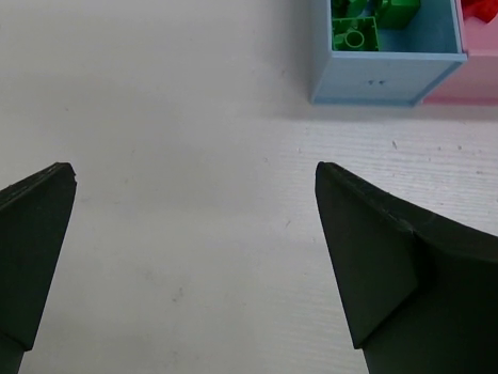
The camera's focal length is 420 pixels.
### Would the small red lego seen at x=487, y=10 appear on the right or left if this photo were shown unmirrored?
right

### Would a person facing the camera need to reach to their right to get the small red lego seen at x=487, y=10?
no

